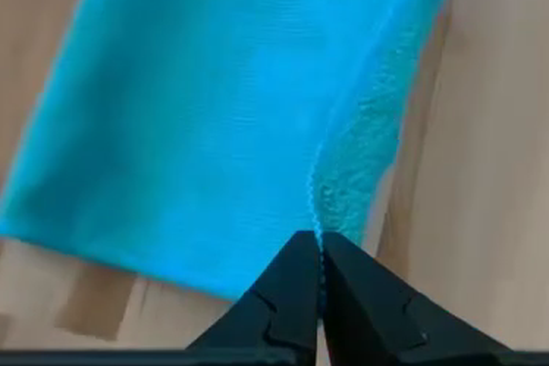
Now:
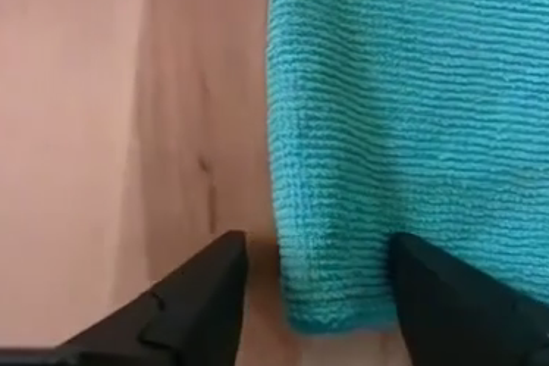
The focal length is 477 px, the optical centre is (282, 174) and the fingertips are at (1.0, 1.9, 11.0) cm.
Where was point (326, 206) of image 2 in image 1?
[50, 164]
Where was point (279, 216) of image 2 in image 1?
[15, 162]
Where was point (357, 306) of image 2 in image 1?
[43, 231]
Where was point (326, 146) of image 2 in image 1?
[70, 126]
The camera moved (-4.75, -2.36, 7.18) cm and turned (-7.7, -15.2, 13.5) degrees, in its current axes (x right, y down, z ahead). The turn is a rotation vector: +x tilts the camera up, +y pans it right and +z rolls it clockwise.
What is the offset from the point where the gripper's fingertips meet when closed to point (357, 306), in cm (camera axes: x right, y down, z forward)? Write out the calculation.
In image 1: (43, 231)
Lens distortion: small
With the camera's turn undone = (43, 231) rotated by (7.7, 15.2, -13.5) degrees = (197, 200)
Parallax in x = 197 − 357 = -160 px
Pixels from centre = 197 − 282 = -85 px
Depth = (focal length × move right − pixels from centre × move ahead) / parallax = (477 × (-4.75) − (-85) × 7.18) / (-160) = (-2265.75 − (-610.3)) / (-160) = -1655.45 / (-160) = 10.3 cm
Right of the camera = (x − centre x) × depth / focal length = (357 − 282) × 10.3 / 477 = 1.6 cm
Down from the camera = (y − centre y) × depth / focal length = (306 − 174) × 10.3 / 477 = 2.9 cm
Offset = (right, down, depth) − fingertips = (1.6, 2.9, 10.3) − (1.0, 1.9, 11.0) = (0.6, 1.0, -0.7) cm
Between the fingers? yes
